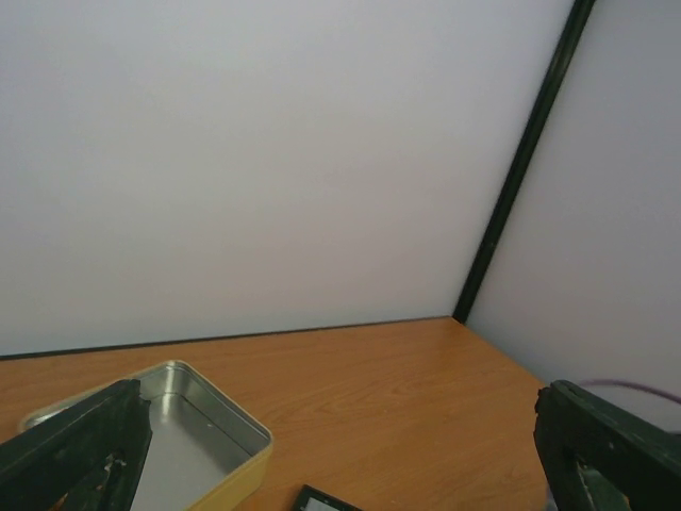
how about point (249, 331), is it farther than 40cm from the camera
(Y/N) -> Y
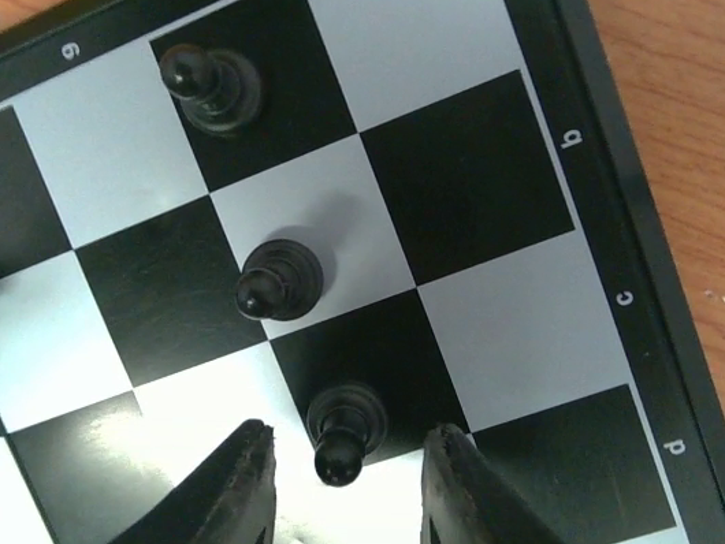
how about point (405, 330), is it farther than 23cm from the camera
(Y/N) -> N
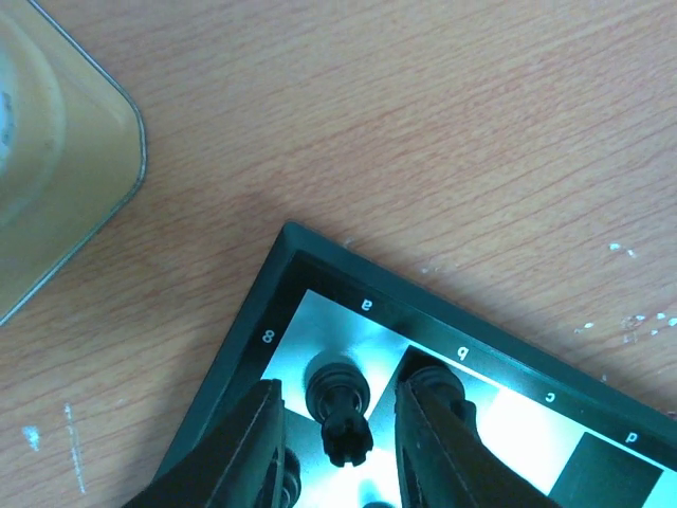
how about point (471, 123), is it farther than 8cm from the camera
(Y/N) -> Y
